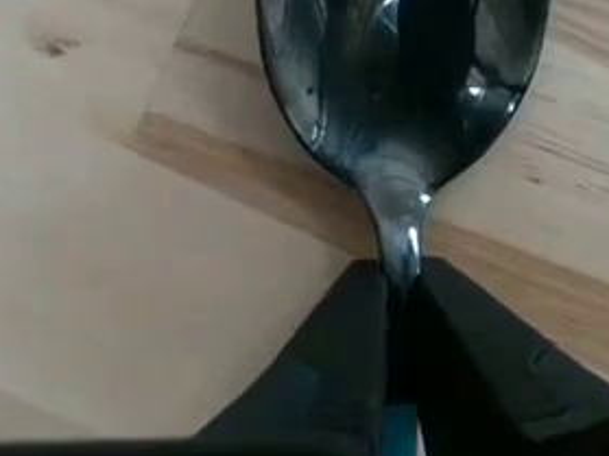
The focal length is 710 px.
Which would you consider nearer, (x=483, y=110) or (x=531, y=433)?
(x=531, y=433)

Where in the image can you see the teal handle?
(396, 448)

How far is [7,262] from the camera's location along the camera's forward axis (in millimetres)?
110

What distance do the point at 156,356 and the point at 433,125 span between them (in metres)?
0.055

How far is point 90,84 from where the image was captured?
0.105 m

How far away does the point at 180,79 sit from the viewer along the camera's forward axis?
4.11 inches

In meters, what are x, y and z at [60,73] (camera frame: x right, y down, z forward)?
(-0.037, -0.023, 0.105)

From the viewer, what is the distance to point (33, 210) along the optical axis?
0.356 ft

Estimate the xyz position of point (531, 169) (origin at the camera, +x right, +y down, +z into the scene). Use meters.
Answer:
(0.034, -0.009, 0.105)

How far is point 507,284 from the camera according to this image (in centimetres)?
10.8

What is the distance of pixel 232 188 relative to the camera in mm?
107

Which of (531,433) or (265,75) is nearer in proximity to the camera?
(531,433)

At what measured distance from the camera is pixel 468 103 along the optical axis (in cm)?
9.5

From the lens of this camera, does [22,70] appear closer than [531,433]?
No

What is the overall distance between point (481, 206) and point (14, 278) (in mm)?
72

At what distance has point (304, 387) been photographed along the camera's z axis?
0.217 ft

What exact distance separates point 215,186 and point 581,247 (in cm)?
5.6

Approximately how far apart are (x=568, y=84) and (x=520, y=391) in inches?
2.22
